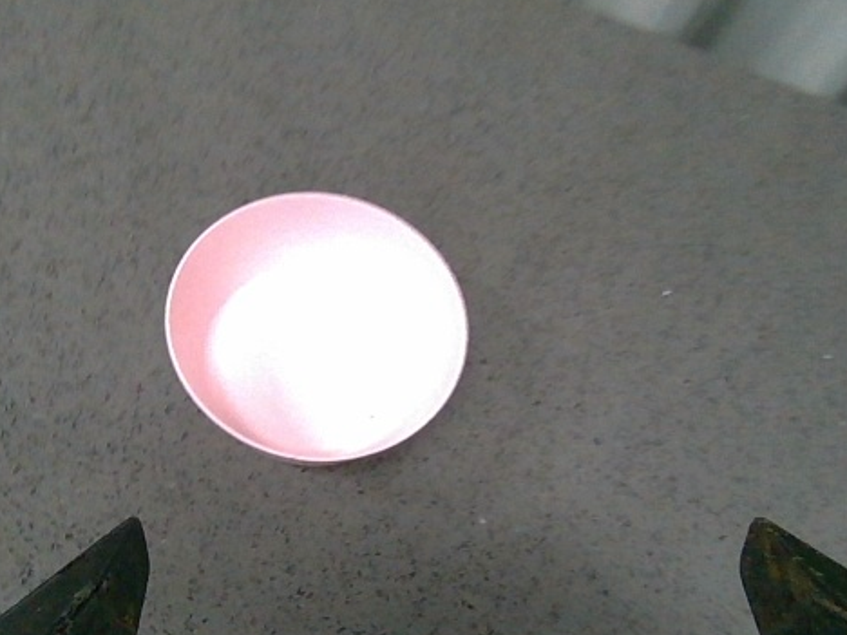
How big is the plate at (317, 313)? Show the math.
Real span ≈ 11.9 cm
Edges: (181, 259), (450, 393)
Span in pixels = √((450 − 181)² + (393 − 259)²) = 301 px
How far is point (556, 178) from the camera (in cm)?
40.0
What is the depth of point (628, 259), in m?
0.383
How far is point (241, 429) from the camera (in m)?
0.290
